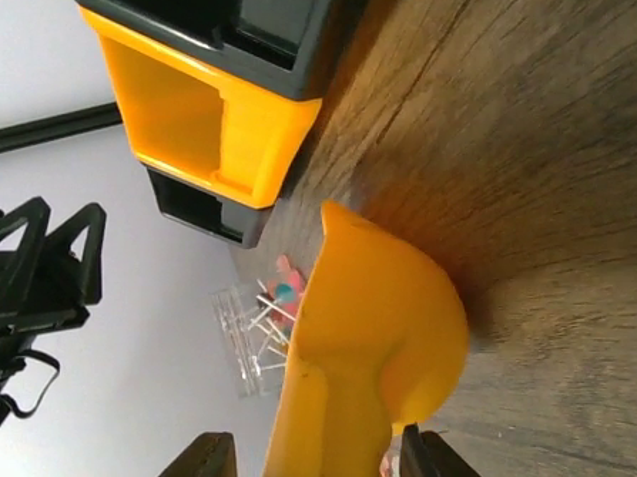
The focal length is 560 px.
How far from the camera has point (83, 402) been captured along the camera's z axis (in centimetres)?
83.5

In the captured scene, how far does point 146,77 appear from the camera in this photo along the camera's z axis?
25.9cm

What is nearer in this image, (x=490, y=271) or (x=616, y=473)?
(x=616, y=473)

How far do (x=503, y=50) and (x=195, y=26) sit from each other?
0.074 metres

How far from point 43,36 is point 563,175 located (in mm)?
788

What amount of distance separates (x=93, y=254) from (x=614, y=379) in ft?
1.258

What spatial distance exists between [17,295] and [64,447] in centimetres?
55.3

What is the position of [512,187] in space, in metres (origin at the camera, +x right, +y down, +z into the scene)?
(0.044, -0.011, 0.127)

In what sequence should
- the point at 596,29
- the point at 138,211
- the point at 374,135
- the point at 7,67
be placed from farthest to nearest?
the point at 138,211 → the point at 7,67 → the point at 374,135 → the point at 596,29

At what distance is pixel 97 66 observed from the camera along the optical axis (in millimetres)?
834

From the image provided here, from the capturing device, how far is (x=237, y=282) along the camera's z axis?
92.0cm

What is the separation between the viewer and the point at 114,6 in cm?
13.9

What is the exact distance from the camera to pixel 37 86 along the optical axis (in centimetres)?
82.5

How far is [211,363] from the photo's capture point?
881 millimetres

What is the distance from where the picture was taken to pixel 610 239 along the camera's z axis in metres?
0.102

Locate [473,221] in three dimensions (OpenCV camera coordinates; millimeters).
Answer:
(41, -4, 147)

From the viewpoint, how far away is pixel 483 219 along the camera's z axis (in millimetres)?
142

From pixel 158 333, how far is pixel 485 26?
2.748 feet

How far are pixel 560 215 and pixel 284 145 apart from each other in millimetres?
99

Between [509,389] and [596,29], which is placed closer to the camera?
[596,29]

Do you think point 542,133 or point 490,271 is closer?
point 542,133

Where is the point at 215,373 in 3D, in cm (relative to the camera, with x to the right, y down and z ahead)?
(-16.4, 21.7, 87.8)

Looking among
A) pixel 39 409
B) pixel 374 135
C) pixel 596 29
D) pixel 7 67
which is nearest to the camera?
pixel 596 29
